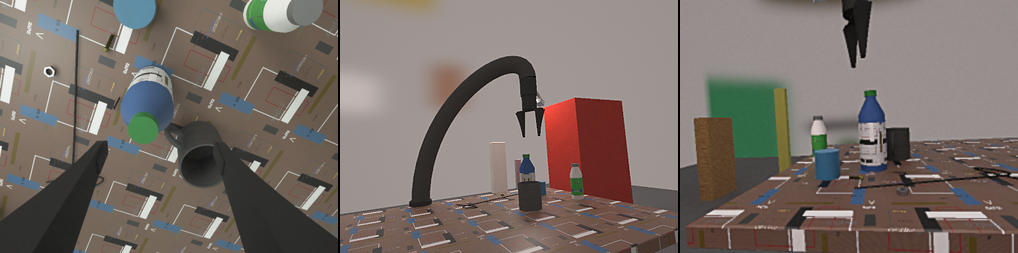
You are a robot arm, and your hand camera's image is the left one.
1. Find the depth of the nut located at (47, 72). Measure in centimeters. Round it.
Estimated at 40 centimeters.
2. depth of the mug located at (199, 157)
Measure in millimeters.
The camera is 465 millimeters from the mug located at (199, 157).
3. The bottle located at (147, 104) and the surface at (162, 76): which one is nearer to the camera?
The bottle located at (147, 104), by the look of it.
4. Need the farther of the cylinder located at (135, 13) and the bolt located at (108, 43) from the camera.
The bolt sits farther back.
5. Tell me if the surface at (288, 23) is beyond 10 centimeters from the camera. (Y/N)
Y.
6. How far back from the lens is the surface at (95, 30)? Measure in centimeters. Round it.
Around 37 centimeters.
